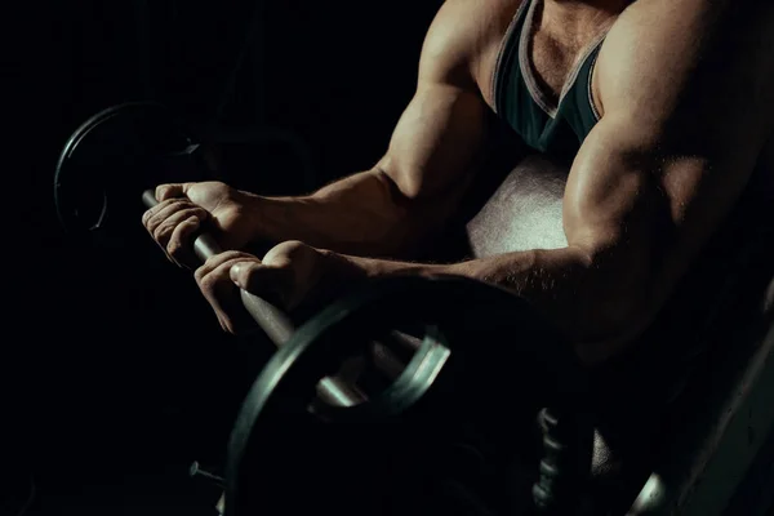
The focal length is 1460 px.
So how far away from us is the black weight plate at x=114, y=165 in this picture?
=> 1949 millimetres
